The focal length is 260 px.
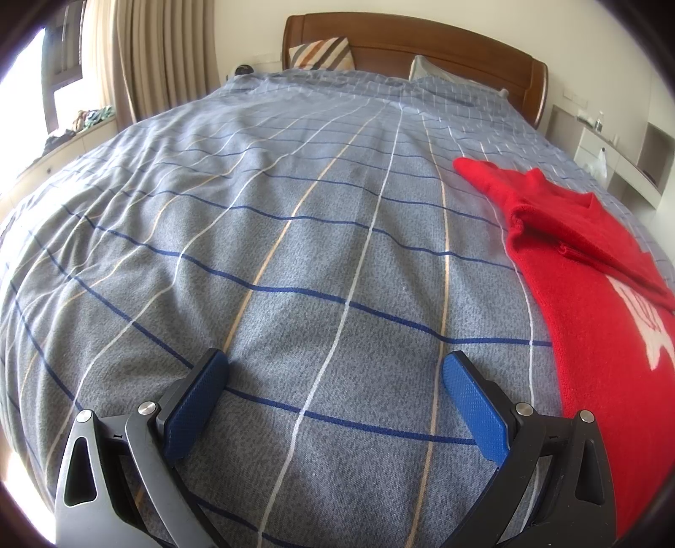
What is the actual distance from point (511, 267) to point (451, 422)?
0.10 metres

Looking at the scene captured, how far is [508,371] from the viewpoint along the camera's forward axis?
8.5 centimetres

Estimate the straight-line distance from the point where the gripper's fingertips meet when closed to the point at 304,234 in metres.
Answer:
0.06

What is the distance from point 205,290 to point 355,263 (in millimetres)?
73

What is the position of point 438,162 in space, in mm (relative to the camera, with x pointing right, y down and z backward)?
(116, -130, -252)

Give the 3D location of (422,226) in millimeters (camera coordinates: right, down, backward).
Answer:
(54, -33, -153)

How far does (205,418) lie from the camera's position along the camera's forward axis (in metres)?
0.07

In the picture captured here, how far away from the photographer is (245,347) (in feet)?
0.30

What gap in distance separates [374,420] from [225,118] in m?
0.45

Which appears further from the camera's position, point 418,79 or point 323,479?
point 418,79

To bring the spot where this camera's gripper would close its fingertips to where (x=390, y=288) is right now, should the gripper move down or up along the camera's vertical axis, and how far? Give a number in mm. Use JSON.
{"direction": "up", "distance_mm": 31}

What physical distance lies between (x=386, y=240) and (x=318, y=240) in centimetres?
3.7

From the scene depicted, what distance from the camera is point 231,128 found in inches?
11.62

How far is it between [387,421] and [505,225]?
0.17m

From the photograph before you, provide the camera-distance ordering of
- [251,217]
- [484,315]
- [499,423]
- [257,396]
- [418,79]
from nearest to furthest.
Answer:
[499,423] → [257,396] → [484,315] → [251,217] → [418,79]

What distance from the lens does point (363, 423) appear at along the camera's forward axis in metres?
0.07

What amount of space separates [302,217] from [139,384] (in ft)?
0.40

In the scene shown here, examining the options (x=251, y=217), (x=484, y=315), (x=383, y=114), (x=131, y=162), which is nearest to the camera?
(x=484, y=315)

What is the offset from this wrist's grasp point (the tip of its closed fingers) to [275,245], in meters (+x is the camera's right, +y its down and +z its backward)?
(-0.031, -0.053, -0.003)

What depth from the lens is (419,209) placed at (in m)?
0.17

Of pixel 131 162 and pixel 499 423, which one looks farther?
pixel 131 162

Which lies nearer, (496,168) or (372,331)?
(372,331)

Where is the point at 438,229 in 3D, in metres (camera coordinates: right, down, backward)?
(0.065, -0.031, -0.152)

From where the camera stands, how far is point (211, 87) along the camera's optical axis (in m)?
1.58

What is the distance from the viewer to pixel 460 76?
1078mm

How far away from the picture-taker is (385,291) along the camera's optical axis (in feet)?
0.37

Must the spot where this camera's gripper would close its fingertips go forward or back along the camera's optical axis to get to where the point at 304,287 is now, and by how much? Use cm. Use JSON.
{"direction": "back", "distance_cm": 1.9}
